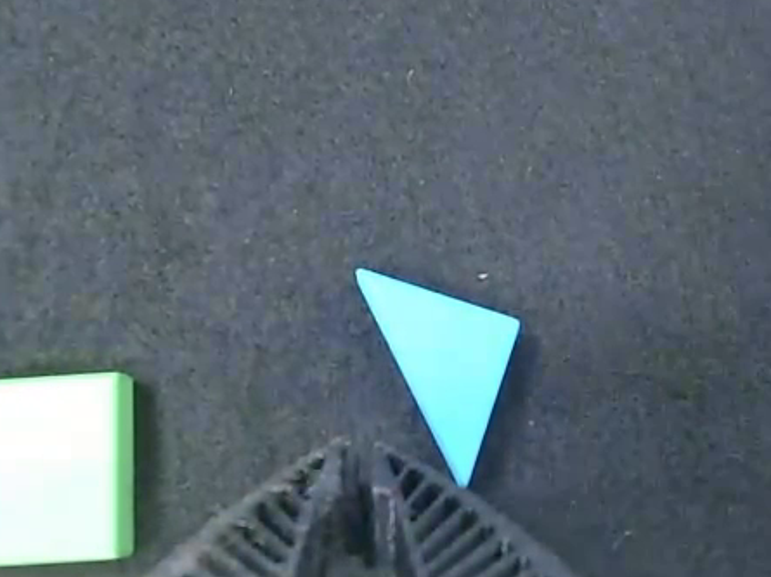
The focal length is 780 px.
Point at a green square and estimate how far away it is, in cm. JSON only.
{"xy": [32, 470], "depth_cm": 15.1}
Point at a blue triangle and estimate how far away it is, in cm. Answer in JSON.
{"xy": [439, 368], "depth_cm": 15.2}
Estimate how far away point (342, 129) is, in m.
0.168
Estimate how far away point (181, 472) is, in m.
0.159
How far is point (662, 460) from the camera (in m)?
0.157
